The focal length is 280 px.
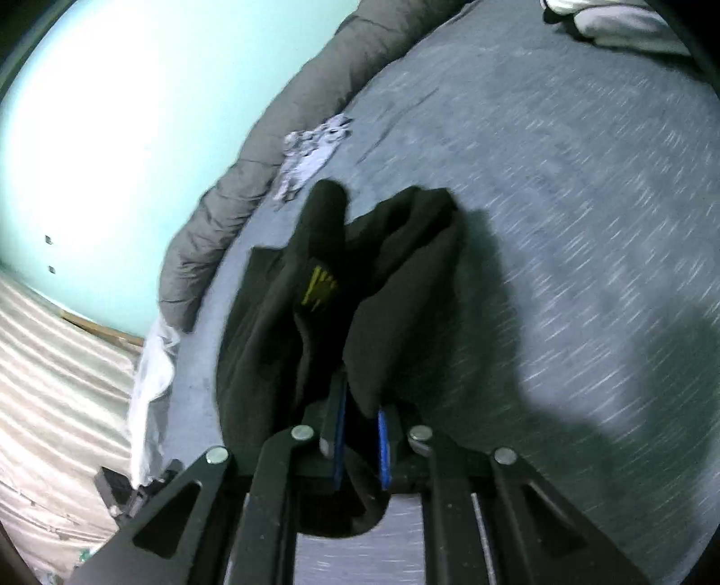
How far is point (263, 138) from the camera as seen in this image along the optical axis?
0.68 meters

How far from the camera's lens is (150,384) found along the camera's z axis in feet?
3.47

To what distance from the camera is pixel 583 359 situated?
0.11m

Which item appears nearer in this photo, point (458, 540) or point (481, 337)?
point (458, 540)

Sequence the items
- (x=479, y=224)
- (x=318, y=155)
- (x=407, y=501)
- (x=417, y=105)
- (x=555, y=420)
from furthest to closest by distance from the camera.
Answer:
1. (x=318, y=155)
2. (x=417, y=105)
3. (x=479, y=224)
4. (x=407, y=501)
5. (x=555, y=420)

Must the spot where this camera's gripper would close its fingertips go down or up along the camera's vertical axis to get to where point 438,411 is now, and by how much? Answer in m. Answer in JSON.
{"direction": "down", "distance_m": 0.031}

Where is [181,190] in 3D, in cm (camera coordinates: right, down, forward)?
(-79.0, -53.3, 95.7)

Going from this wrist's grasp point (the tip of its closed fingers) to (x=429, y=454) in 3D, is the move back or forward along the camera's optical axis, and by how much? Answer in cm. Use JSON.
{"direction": "back", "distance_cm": 5.9}

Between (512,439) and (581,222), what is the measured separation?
0.14 metres

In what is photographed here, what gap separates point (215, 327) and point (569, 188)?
0.79m

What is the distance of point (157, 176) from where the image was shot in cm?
87.2

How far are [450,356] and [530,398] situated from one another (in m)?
0.06

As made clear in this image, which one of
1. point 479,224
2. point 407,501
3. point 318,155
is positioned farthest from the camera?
point 318,155

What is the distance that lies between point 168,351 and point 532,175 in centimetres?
144.8

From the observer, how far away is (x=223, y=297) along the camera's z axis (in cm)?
72.9

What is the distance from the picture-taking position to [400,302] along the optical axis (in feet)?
0.44

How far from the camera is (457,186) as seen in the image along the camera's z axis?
0.743 ft

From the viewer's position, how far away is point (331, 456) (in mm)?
73

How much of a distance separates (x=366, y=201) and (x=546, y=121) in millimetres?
235

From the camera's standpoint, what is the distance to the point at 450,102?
279mm

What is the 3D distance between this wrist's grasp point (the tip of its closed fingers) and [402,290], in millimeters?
52

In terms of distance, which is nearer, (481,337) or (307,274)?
(307,274)

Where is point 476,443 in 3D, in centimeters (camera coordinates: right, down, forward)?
(7.1, 8.1, 14.7)

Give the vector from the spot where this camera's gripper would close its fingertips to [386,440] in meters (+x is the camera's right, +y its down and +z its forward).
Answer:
(0.007, 0.003, -0.050)

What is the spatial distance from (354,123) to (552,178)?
0.49 m

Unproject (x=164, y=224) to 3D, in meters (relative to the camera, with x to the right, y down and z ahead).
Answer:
(-0.943, -0.419, 1.050)
